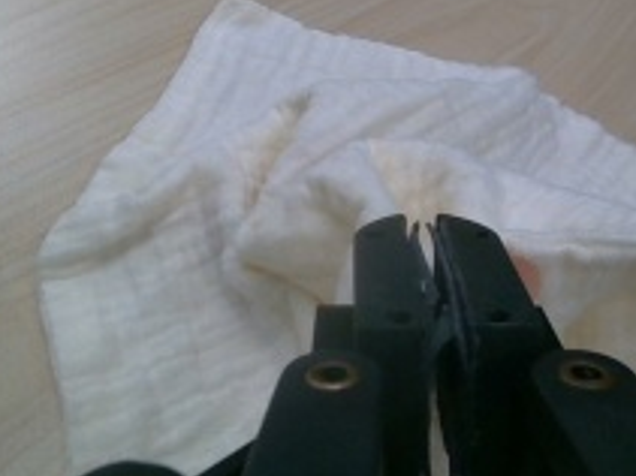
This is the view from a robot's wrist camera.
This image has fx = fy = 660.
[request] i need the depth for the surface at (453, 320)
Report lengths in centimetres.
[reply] About 8.6 centimetres from the camera.
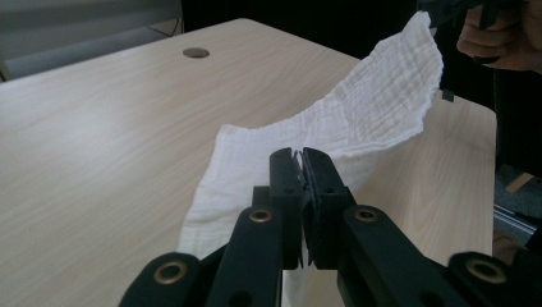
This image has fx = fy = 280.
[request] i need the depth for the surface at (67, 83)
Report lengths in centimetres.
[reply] About 39.0 centimetres from the camera.
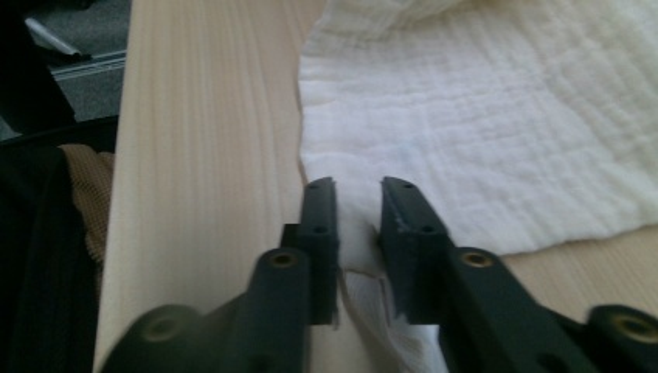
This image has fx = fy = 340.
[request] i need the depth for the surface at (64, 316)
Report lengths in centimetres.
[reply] About 15.9 centimetres from the camera.
